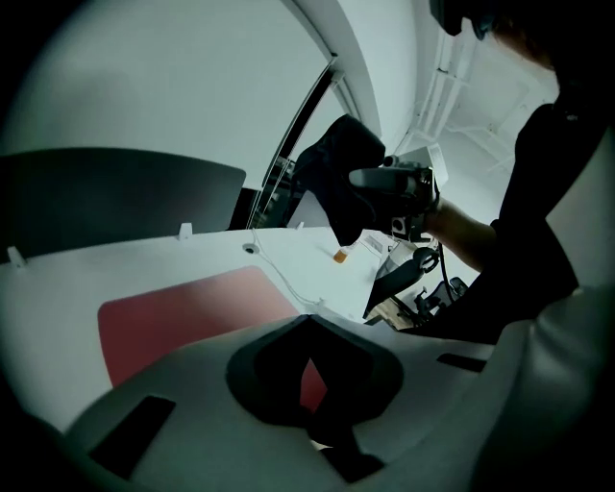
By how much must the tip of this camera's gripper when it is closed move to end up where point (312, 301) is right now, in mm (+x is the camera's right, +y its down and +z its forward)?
(10, 123, 328)

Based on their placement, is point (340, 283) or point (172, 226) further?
point (340, 283)

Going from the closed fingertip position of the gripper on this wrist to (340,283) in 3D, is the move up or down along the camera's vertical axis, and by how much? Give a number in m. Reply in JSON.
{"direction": "down", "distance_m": 0.110}

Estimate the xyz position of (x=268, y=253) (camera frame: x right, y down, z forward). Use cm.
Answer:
(-14.6, 3.1, 54.1)

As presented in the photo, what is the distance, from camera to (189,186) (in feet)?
0.998

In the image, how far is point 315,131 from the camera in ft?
2.543

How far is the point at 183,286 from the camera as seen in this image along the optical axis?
27.2 cm

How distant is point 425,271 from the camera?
2.210 feet

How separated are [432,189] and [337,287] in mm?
479

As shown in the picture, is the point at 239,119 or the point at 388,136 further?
the point at 388,136

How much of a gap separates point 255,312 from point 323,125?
3.510 feet

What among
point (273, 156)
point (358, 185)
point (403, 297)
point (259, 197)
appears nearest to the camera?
point (358, 185)

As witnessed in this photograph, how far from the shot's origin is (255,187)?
0.692 meters

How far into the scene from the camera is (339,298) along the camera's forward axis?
50.7cm

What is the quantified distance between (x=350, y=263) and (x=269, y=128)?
795mm

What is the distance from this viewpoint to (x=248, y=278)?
0.398 metres

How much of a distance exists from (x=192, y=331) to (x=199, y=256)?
225 mm

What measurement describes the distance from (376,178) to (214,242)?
1.632ft

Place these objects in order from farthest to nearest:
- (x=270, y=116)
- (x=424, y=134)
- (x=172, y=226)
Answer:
(x=424, y=134), (x=270, y=116), (x=172, y=226)

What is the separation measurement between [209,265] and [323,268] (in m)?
0.438

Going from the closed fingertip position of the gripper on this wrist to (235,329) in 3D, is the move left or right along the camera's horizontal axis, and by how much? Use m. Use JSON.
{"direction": "left", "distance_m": 0.158}

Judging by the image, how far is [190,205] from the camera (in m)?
0.338

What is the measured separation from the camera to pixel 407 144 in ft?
6.157

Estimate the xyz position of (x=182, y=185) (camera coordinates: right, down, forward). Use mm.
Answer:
(-316, -151, 286)

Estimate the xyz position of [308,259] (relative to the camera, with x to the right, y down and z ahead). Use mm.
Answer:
(9, 65, 635)

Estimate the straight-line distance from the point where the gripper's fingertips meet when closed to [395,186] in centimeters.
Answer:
15.4

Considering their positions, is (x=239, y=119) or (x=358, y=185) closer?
(x=358, y=185)
